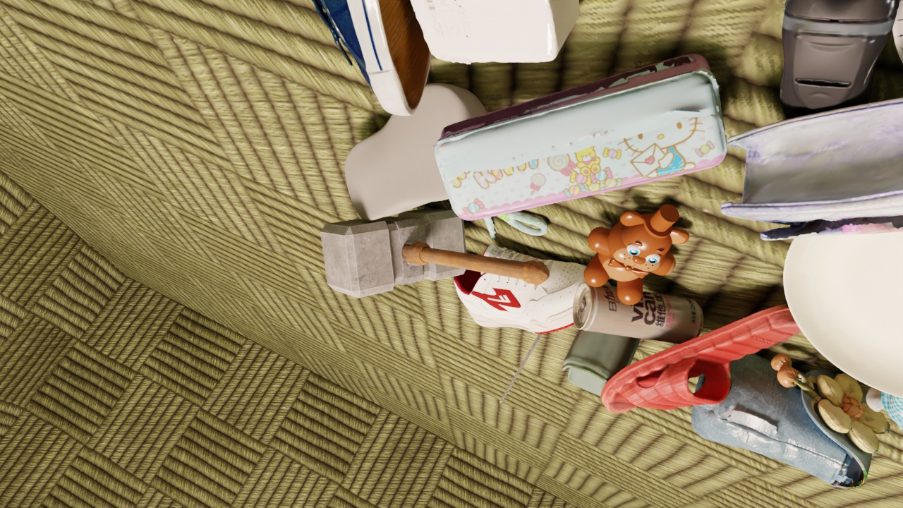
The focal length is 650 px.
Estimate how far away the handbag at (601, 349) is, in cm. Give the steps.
Edges: (575, 295), (635, 352)
True size across the line of sight ≈ 10.2 cm
Size in the image = √((635 - 575)² + (352 - 295)²) = 83 px
Depth = focal length × true size / size in the image = 650 × 10.2 / 83 = 79.9 cm
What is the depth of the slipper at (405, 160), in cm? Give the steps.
Edges: (355, 210), (482, 103)
True size across the line of sight ≈ 17.5 cm
Size in the image = √((482 - 355)² + (210 - 103)²) = 166 px
Depth = focal length × true size / size in the image = 650 × 17.5 / 166 = 68.5 cm
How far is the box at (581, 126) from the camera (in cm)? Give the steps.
Edges: (441, 178), (720, 102)
True size across the line of sight ≈ 22.2 cm
Size in the image = √((720 - 441)² + (178 - 102)²) = 289 px
Depth = focal length × true size / size in the image = 650 × 22.2 / 289 = 49.9 cm
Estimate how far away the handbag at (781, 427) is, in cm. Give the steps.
Edges: (730, 363), (865, 480)
True size across the line of sight ≈ 20.2 cm
Size in the image = √((865 - 730)² + (480 - 363)²) = 179 px
Depth = focal length × true size / size in the image = 650 × 20.2 / 179 = 73.4 cm
